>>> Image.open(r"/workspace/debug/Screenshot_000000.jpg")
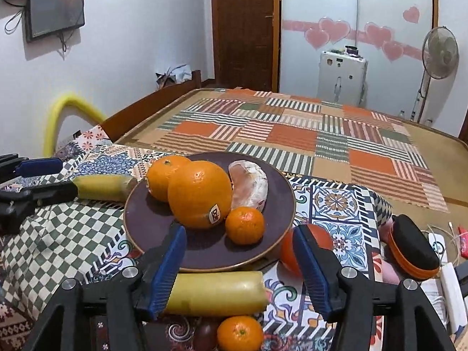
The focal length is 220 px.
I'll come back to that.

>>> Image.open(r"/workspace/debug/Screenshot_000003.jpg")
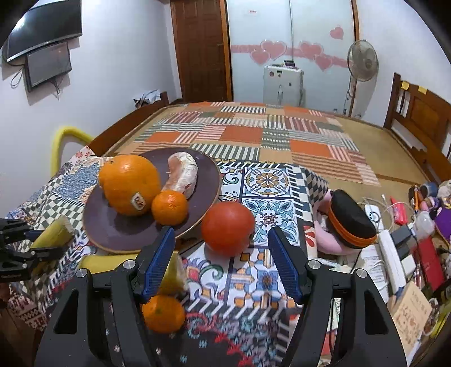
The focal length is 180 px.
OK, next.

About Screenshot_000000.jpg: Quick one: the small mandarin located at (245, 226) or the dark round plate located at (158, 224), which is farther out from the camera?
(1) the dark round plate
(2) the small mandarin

1

